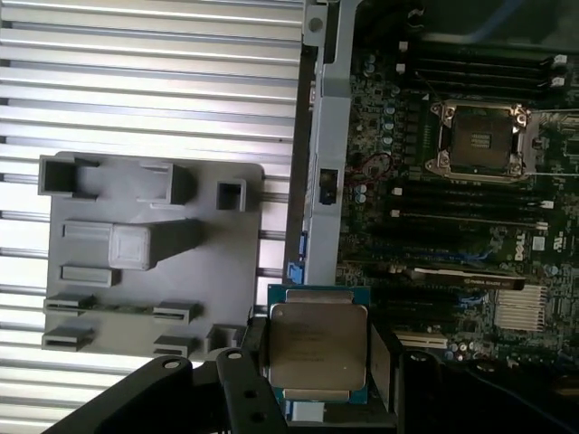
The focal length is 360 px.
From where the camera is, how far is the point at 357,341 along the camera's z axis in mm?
157

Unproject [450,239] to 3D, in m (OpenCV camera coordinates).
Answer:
(0.158, 0.017, 0.350)

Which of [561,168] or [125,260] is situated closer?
[125,260]

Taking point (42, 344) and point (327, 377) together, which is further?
point (42, 344)

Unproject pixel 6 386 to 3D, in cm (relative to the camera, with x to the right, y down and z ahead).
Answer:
(-30.8, 17.9, 38.4)

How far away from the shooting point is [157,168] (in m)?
0.342

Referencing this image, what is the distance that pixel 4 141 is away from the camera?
374 mm

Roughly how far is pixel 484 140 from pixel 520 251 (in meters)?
0.116

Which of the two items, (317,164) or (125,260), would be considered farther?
(125,260)

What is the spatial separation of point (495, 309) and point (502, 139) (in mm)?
167

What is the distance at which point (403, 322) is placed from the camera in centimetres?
35.2

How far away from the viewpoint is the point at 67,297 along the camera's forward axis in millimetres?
359

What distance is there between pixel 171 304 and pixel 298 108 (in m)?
0.235

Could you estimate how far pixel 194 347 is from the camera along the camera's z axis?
369 millimetres

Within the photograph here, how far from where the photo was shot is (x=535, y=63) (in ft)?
1.122

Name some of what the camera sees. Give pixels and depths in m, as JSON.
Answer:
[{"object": "grey plastic tray", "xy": [137, 243], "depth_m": 0.231}, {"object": "cpu", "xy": [317, 348], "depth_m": 0.157}]

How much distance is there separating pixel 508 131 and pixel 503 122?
10mm

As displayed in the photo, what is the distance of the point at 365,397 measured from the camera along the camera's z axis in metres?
0.160
